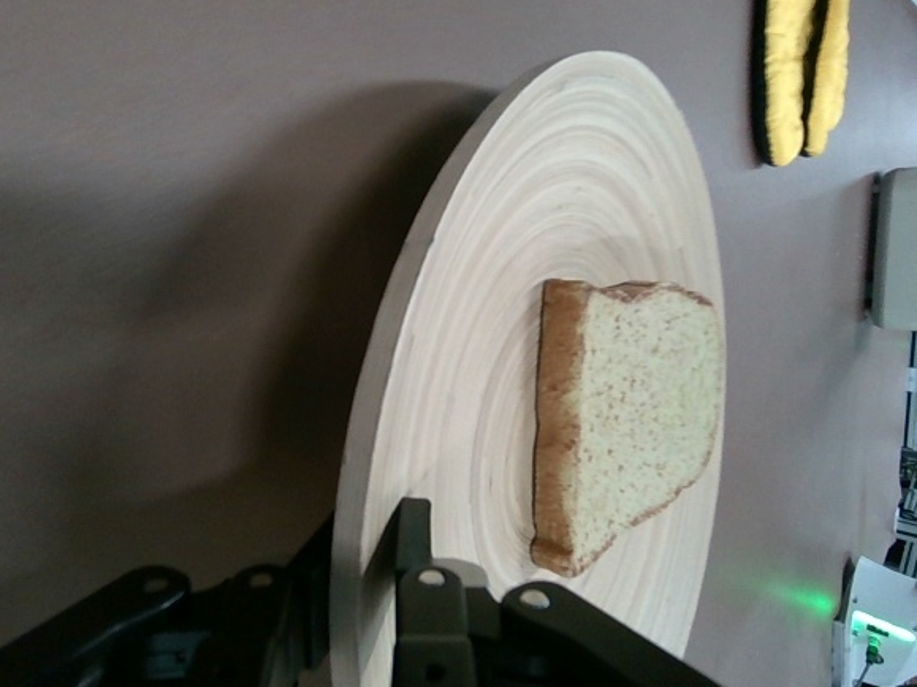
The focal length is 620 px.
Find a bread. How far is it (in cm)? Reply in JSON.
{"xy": [629, 374], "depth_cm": 24.9}
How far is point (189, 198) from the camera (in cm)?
15.3
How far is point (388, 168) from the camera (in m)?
0.20
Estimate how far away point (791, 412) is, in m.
0.62
